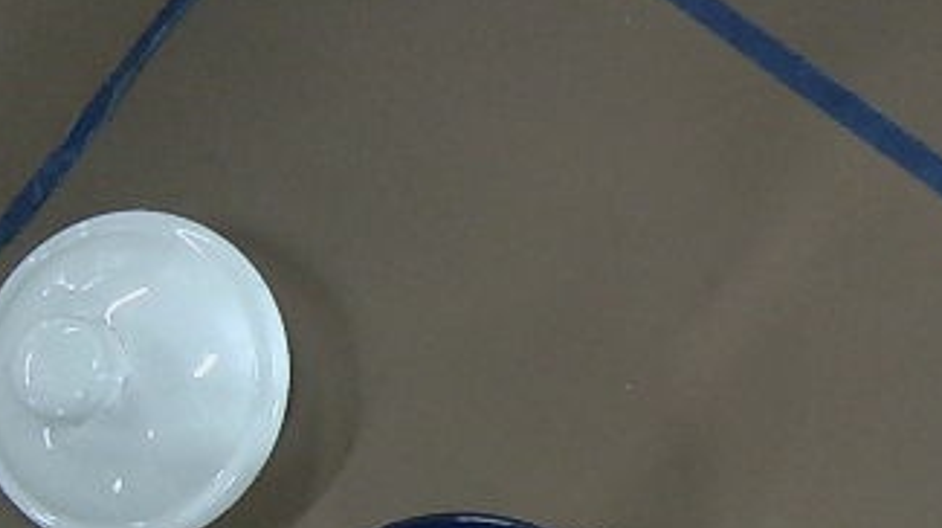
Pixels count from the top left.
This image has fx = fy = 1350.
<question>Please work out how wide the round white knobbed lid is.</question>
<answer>approx. 4.1 inches</answer>
